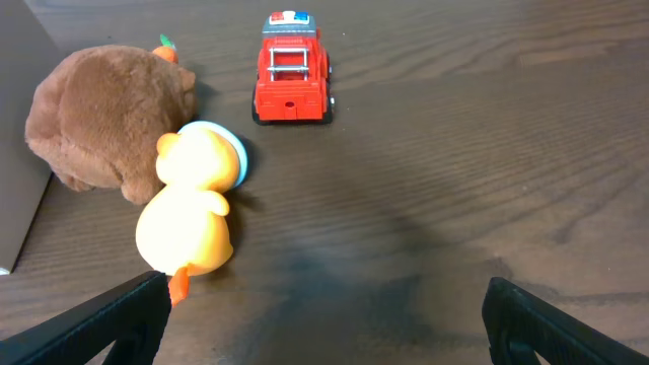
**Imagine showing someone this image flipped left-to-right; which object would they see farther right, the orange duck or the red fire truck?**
The orange duck

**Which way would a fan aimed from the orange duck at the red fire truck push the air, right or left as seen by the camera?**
Right

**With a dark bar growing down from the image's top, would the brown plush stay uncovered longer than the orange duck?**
No

